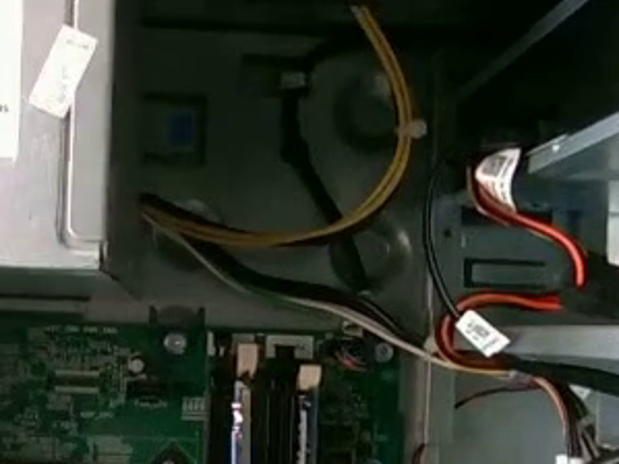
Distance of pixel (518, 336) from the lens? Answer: 8.8 inches.
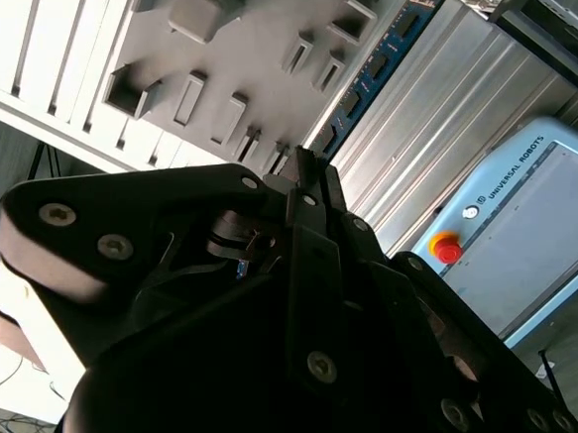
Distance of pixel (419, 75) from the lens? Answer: 15.7 inches.
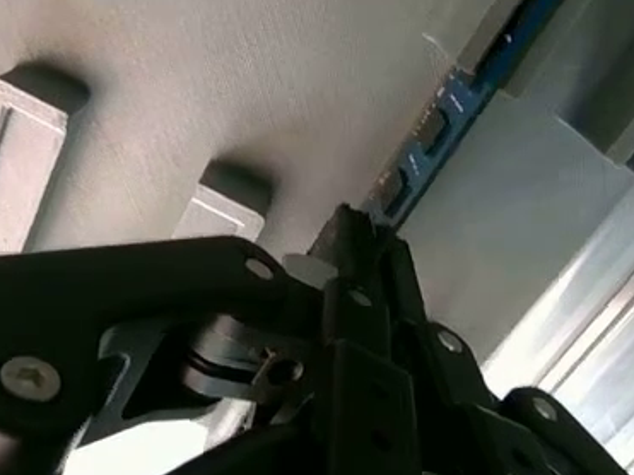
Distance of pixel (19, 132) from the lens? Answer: 5.9 inches.
